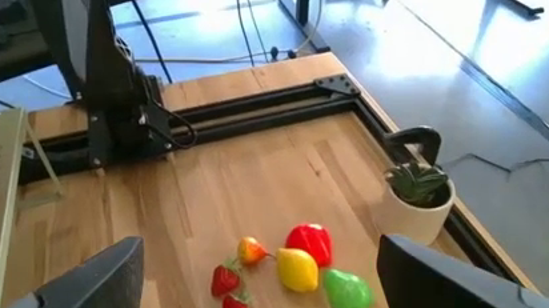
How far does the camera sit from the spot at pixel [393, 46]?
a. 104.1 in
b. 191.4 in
a
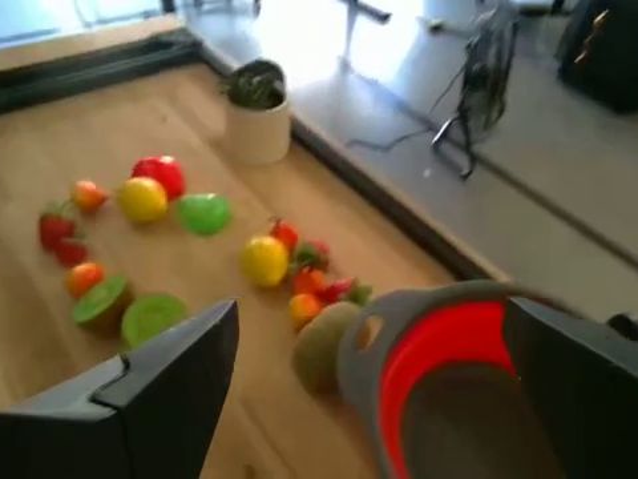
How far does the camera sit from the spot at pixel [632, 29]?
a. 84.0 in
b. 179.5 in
a
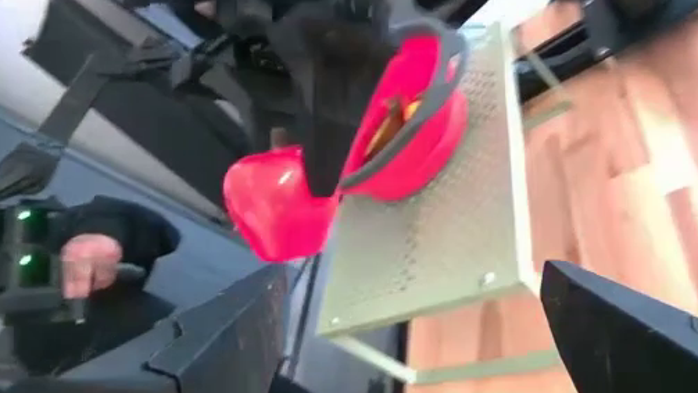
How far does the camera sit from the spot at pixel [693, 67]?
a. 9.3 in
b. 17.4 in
b
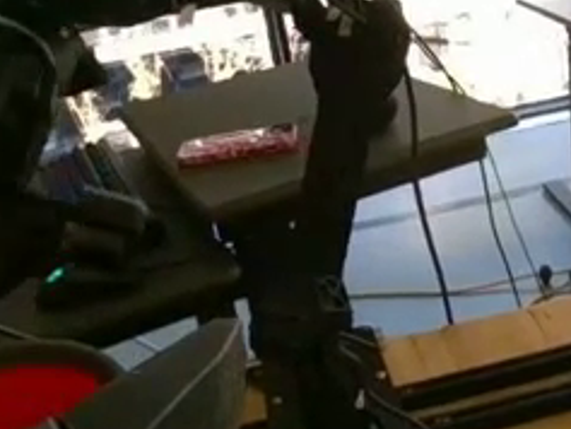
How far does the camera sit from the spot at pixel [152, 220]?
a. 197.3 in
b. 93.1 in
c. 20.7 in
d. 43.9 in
d
